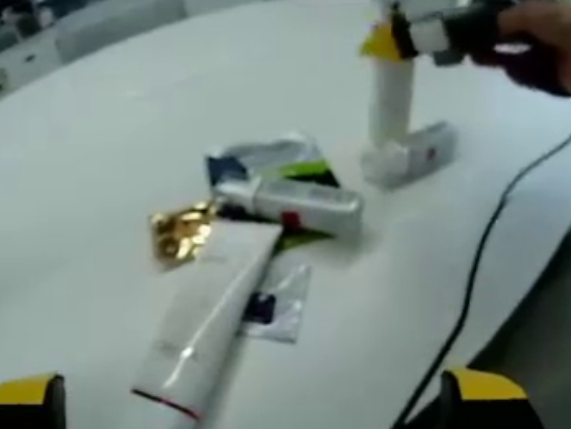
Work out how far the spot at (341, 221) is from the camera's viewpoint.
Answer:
It's about 257 mm away.
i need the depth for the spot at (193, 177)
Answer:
353 mm, roughly.
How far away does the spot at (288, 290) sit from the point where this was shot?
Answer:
I'd estimate 244 mm.
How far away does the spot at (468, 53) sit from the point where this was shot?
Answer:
The depth is 218 mm.
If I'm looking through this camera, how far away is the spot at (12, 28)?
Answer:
It's about 2415 mm away.
